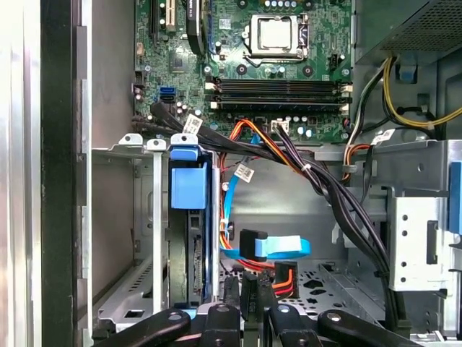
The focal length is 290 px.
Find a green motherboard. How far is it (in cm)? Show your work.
Position in the image: (316, 70)
Opposite edges: (135, 71), (350, 71)
Apparent span = 350 - 135 = 215 px
Physical span ~ 24.2 cm
Depth = focal length * physical span / apparent span = 290 * 24.2 / 215 = 32.6 cm
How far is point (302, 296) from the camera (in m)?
0.27
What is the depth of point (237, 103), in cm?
29.5
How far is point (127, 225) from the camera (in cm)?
31.0
